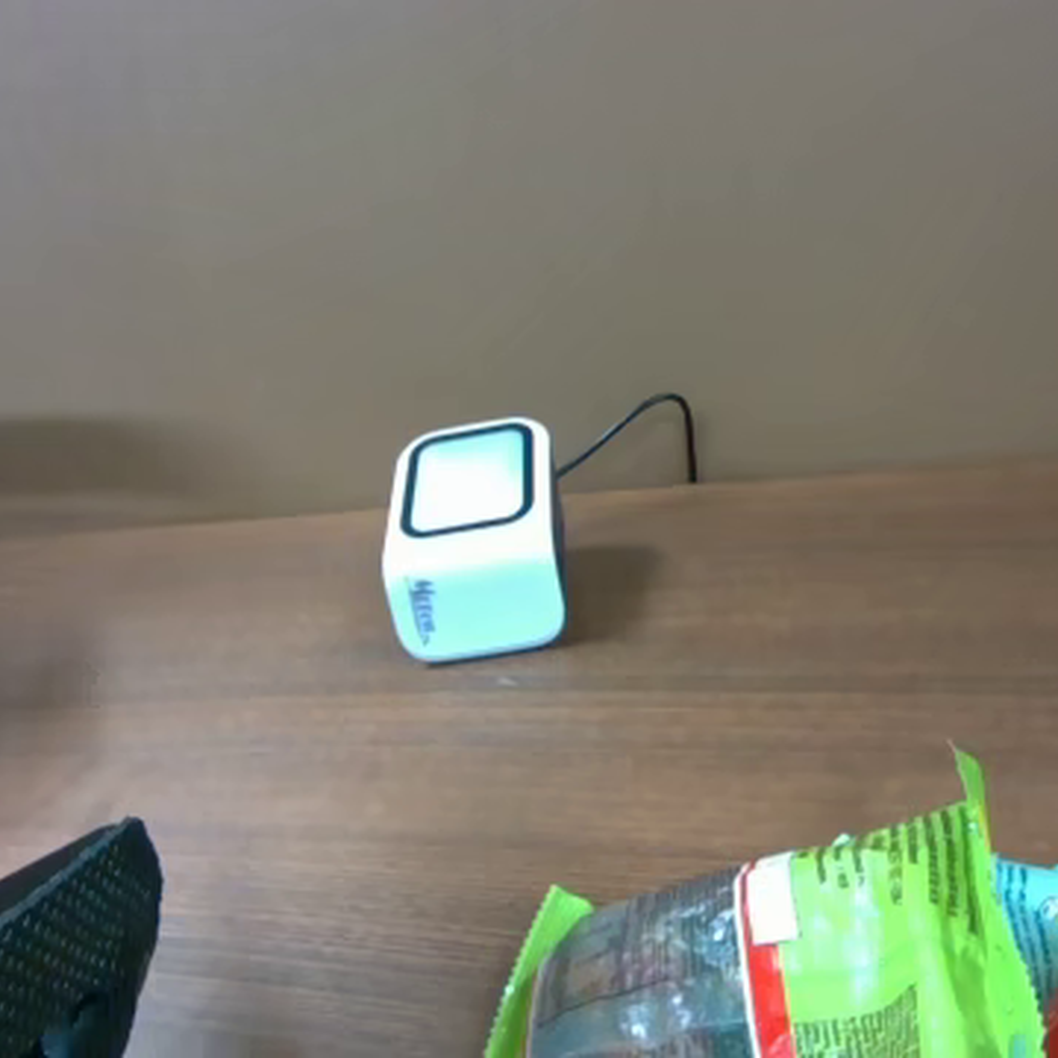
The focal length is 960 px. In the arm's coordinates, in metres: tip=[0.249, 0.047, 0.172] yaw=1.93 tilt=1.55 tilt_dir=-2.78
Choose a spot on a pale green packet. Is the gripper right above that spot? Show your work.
Pale green packet: pixel (824, 953)
Going straight down, the gripper lands: below the image
Offset right in the image: about 0.028 m
Offset up in the image: about 0.091 m
Image right, in the arm's axes = (cos(yaw), sin(yaw)) = (cos(1.93), sin(1.93)) = (-0.352, 0.936)
Image up, in the arm's axes = (-sin(yaw), cos(yaw)) = (-0.936, -0.352)
Move = offset right * image right + offset up * image up = 0.028 * (-0.352, 0.936) + 0.091 * (-0.936, -0.352) = (-0.095, -0.006) m
New position = tip + move = (0.249, 0.047) + (-0.095, -0.006) = (0.154, 0.041) m
Distance to move = sqrt((-0.095)^2 + (-0.006)^2) = 0.095 m
Lined up (within 0.02 m)? 0.095 >= 0.02, so no
